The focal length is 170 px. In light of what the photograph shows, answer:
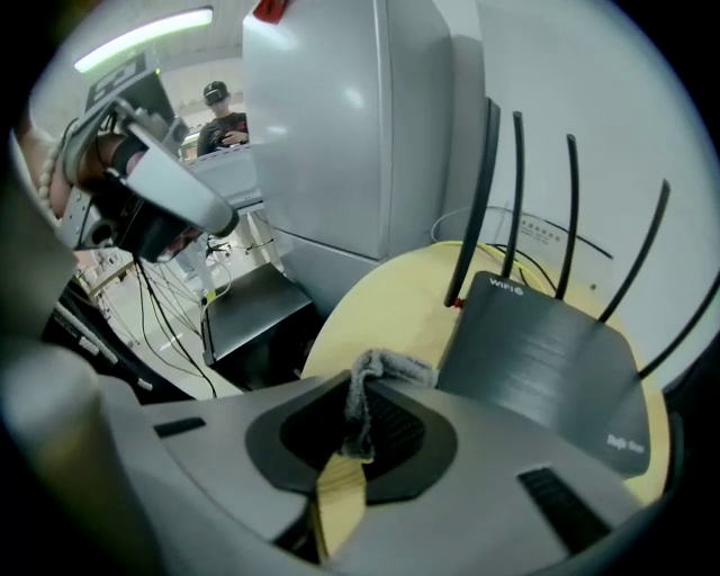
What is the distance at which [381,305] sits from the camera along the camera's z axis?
0.211 m

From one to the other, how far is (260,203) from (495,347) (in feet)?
2.919

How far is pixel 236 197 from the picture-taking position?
582mm

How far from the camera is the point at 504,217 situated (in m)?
0.358

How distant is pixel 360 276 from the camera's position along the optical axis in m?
0.417

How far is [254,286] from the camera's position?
655 mm

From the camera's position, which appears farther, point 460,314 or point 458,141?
point 458,141

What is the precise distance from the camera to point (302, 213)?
1.451 feet

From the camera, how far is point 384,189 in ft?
0.910

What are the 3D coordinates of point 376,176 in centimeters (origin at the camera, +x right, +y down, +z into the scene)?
(2.8, -18.8, 26.0)

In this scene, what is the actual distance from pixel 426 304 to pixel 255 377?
63.4cm

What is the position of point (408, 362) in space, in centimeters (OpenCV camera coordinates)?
(3.3, 5.1, 10.5)

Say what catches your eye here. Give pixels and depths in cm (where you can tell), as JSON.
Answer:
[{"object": "small grey cloth", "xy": [383, 366], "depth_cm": 10.4}, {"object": "router", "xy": [551, 377]}, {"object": "person", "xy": [226, 111]}]

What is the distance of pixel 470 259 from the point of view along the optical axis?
144 millimetres

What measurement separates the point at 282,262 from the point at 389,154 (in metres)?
0.625

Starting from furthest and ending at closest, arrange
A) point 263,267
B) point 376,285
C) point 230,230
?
point 263,267 > point 376,285 > point 230,230

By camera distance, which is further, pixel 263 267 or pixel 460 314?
pixel 263 267

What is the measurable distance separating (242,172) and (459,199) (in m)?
0.891
